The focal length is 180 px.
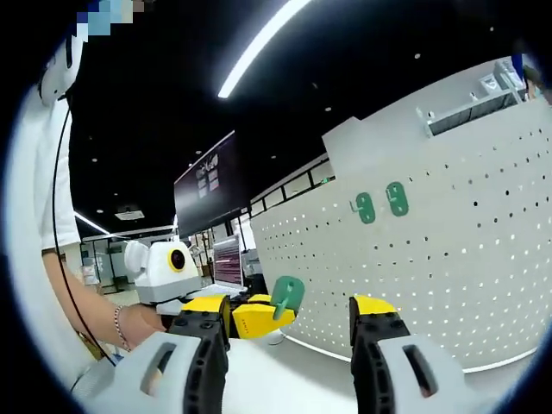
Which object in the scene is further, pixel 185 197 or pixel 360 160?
pixel 360 160

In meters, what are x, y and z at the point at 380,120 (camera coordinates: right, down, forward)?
(1.464, -1.424, 2.305)

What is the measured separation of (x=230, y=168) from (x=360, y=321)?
711 mm

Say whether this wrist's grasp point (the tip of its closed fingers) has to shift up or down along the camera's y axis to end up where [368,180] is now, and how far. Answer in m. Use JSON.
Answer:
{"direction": "up", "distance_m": 0.100}

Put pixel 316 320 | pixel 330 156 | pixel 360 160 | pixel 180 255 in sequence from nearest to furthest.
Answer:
pixel 180 255, pixel 316 320, pixel 360 160, pixel 330 156

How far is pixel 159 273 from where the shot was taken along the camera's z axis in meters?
0.144

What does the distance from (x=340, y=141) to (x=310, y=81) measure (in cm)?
116.1

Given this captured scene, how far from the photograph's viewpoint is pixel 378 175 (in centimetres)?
22.5

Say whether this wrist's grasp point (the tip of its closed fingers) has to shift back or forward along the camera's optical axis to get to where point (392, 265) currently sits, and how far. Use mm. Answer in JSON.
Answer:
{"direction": "forward", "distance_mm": 90}

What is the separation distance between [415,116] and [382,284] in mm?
2779

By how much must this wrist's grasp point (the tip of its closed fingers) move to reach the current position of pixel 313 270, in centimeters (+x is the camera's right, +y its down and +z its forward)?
(4.2, 5.9, 21.4)

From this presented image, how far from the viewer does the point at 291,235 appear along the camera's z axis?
1.260 feet

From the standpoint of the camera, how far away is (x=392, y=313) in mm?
67

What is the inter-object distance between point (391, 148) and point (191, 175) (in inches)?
101.67

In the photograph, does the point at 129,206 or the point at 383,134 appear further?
the point at 129,206

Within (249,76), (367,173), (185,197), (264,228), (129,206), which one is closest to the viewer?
(367,173)

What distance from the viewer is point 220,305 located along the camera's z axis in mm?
89

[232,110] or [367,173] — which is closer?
[367,173]

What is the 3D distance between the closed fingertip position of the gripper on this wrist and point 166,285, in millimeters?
136

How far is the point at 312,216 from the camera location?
33.0cm

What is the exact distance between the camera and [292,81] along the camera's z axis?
77.53 inches

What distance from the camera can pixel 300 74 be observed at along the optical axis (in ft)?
6.126

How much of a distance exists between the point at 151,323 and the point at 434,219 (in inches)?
13.70

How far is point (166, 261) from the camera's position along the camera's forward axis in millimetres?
155

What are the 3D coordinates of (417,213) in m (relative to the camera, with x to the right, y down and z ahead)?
(0.165, 0.002, 0.188)

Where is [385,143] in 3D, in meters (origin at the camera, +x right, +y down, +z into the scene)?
(1.482, -1.028, 2.323)

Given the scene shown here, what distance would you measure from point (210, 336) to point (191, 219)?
92.6 cm
